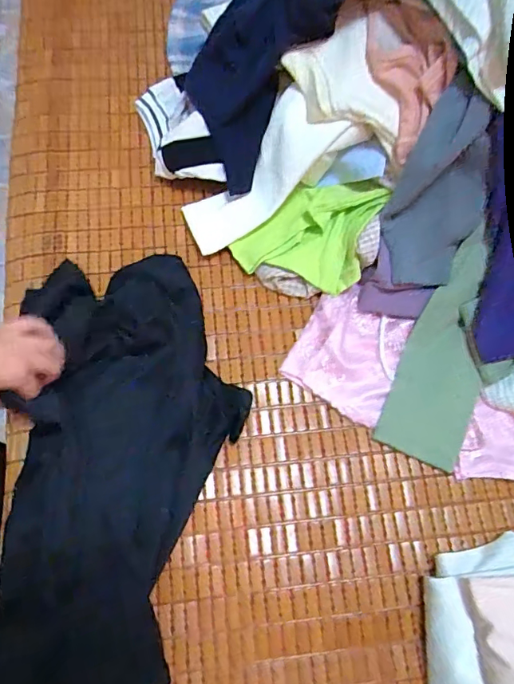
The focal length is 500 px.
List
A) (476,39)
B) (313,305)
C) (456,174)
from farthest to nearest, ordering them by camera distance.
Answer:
(313,305)
(456,174)
(476,39)

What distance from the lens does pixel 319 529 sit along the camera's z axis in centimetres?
54.8

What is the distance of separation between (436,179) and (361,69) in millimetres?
155

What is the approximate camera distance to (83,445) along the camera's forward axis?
0.533m

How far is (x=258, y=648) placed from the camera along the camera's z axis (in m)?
0.505

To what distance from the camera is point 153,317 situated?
578 mm

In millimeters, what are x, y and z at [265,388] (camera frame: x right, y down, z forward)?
(10, 56, 593)

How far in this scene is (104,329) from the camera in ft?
1.872

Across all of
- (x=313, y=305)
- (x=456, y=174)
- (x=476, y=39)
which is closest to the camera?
(x=476, y=39)

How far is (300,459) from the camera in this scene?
573mm

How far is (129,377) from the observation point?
560 millimetres

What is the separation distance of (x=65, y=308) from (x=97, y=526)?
9.56 inches

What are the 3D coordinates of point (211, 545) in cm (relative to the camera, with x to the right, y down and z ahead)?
(-4.9, 21.8, 53.3)

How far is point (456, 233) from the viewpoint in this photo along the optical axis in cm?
58.8

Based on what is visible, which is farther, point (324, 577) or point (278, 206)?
point (278, 206)

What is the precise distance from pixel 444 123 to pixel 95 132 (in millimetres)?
461

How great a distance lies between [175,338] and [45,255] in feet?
0.696

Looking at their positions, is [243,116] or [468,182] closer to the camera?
[468,182]

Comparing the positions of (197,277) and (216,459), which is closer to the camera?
(216,459)

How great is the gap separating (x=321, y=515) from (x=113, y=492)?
0.228 m

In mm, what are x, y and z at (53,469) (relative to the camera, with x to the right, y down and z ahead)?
(-214, 134, 525)

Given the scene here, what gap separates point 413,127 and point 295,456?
395 mm

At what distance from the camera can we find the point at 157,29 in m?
0.775
